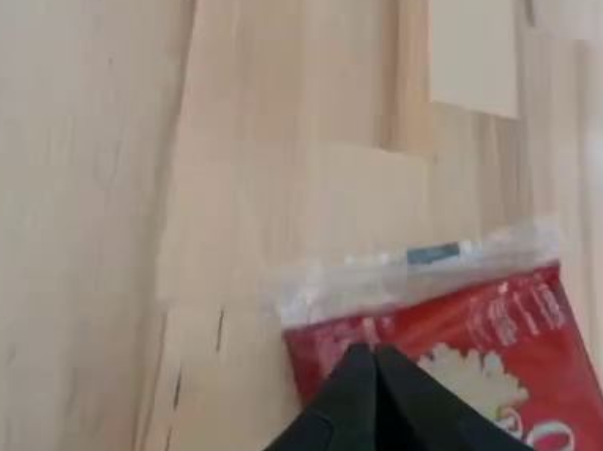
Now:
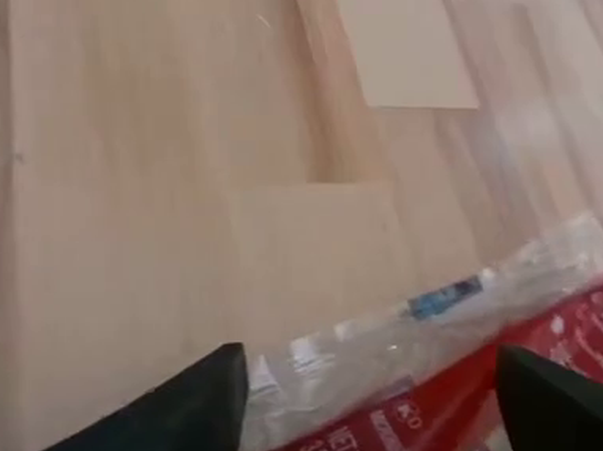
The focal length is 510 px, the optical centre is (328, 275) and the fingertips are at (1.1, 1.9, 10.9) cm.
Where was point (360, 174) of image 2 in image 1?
[409, 149]
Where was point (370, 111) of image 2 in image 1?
[430, 104]
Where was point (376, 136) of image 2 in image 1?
[428, 123]
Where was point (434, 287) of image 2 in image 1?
[429, 244]
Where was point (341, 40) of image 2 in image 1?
[424, 48]
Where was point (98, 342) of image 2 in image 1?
[210, 230]
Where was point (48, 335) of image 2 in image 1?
[182, 219]
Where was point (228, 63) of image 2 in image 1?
[336, 52]
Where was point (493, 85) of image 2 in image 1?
[535, 106]
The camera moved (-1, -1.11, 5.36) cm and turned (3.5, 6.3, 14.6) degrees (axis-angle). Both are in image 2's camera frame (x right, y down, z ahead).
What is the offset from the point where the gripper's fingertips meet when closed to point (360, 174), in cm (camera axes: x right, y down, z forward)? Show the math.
In image 1: (409, 149)
Lens distortion: small
With the camera's turn undone = (409, 149) rotated by (-3.5, -6.3, -14.6) degrees = (323, 173)
Shift in x = 323 - 360 = -37 px
Pixels from centre = 323 - 328 = -5 px
Depth = (focal length * move right - pixels from centre * move ahead) / shift = (510 * (-1) - (-5) * 5.36) / (-37) = (-510 - (-26.8)) / (-37) = -483.2 / (-37) = 13.1 cm
Right of the camera = (x - centre x) * depth / focal length = (360 - 328) * 13.1 / 510 = 0.8 cm
Down from the camera = (y - centre y) * depth / focal length = (174 - 275) * 13.1 / 510 = -2.6 cm
From the fingertips = (right, down, depth) - fingertips = (0.8, -2.6, 13.1) - (1.1, 1.9, 10.9) = (-0.3, -4.5, 2.2) cm
Between the fingers? no
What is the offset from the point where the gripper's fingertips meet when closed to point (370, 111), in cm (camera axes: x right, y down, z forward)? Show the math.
In image 1: (430, 104)
Lens distortion: small
With the camera's turn undone = (430, 104) rotated by (-3.5, -6.3, -14.6) degrees = (331, 127)
Shift in x = 331 - 370 = -39 px
Pixels from centre = 331 - 328 = 3 px
Depth = (focal length * move right - pixels from centre * move ahead) / shift = (510 * (-1) - 3 * 5.36) / (-39) = (-510 - 16.08) / (-39) = -526.08 / (-39) = 13.5 cm
Right of the camera = (x - centre x) * depth / focal length = (370 - 328) * 13.5 / 510 = 1.1 cm
Down from the camera = (y - centre y) * depth / focal length = (111 - 275) * 13.5 / 510 = -4.3 cm
From the fingertips = (right, down, depth) - fingertips = (1.1, -4.3, 13.5) - (1.1, 1.9, 10.9) = (0.0, -6.2, 2.6) cm
Between the fingers? no
